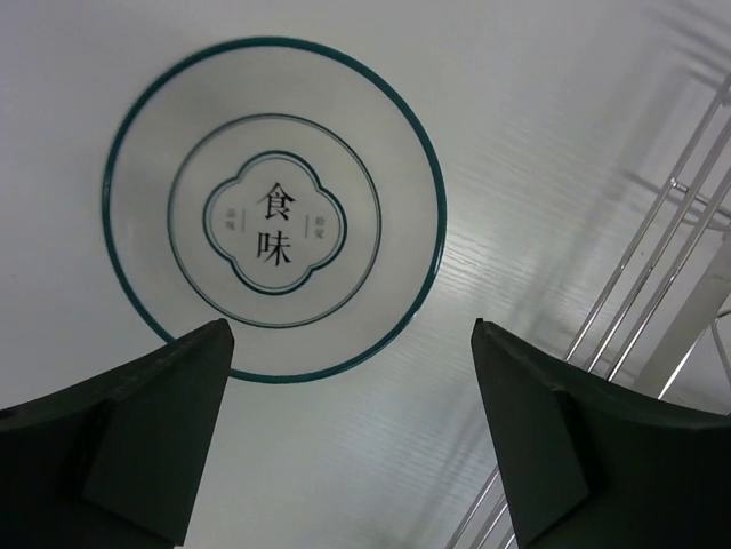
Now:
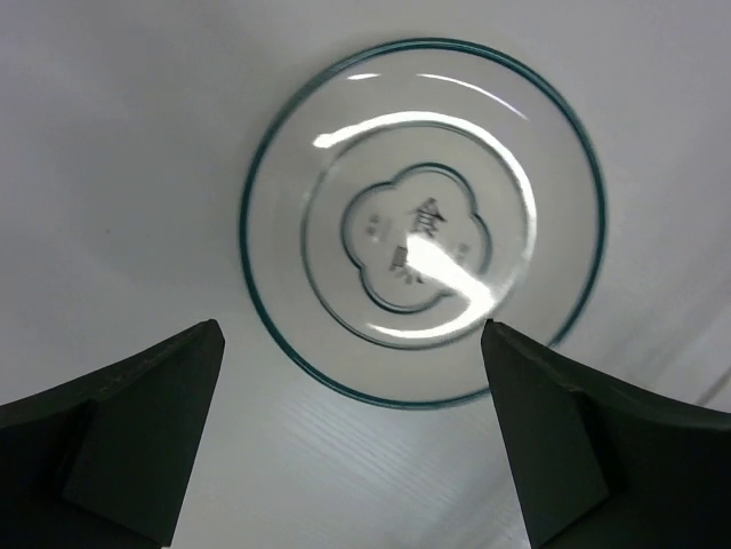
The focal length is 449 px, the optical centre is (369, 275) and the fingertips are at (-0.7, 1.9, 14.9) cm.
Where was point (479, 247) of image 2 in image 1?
[333, 218]
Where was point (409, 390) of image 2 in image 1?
[306, 363]
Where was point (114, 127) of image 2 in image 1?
out of view
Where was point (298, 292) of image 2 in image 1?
[181, 293]
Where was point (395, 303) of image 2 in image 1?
[271, 286]
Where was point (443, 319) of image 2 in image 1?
[319, 292]
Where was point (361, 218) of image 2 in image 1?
[218, 215]
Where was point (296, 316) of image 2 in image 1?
[183, 316]
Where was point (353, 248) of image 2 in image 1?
[219, 244]
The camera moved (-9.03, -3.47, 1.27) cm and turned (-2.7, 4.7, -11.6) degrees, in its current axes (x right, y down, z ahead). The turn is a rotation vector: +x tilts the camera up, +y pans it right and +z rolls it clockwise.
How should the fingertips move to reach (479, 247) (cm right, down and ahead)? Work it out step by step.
Same point in image 1: (333, 218)
Lens distortion: small
With the camera's turn undone = (333, 218) rotated by (2.7, -4.7, 11.6) degrees = (310, 186)
Disparity in x = 310 − 479 = -169 px
Pixels from centre = 310 − 369 = -59 px
Depth = (focal length × move right − pixels from centre × move ahead) ÷ disparity = (449 × (-9.03) − (-59) × 1.27) ÷ (-169) = (-4054.47 − (-74.93)) ÷ (-169) = -3979.54 ÷ (-169) = 23.5 cm
Right of the camera = (x − centre x) × depth ÷ focal length = (479 − 369) × 23.5 ÷ 449 = 5.8 cm
Down from the camera = (y − centre y) × depth ÷ focal length = (247 − 275) × 23.5 ÷ 449 = -1.5 cm
Offset = (right, down, depth) − fingertips = (5.8, -1.5, 23.5) − (-0.7, 1.9, 14.9) = (6.5, -3.4, 8.6) cm
Between the fingers? no
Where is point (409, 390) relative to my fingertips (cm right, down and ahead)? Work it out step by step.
Same point in image 1: (306, 363)
Lens distortion: small
With the camera's turn undone = (306, 363) rotated by (2.7, -4.7, 11.6) degrees = (254, 324)
Disparity in x = 254 − 409 = -155 px
Pixels from centre = 254 − 369 = -115 px
Depth = (focal length × move right − pixels from centre × move ahead) ÷ disparity = (449 × (-9.03) − (-115) × 1.27) ÷ (-155) = (-4054.47 − (-146.05)) ÷ (-155) = -3908.42 ÷ (-155) = 25.2 cm
Right of the camera = (x − centre x) × depth ÷ focal length = (409 − 369) × 25.2 ÷ 449 = 2.2 cm
Down from the camera = (y − centre y) × depth ÷ focal length = (390 − 275) × 25.2 ÷ 449 = 6.5 cm
Offset = (right, down, depth) − fingertips = (2.2, 6.5, 25.2) − (-0.7, 1.9, 14.9) = (2.9, 4.6, 10.3) cm
Between the fingers? no
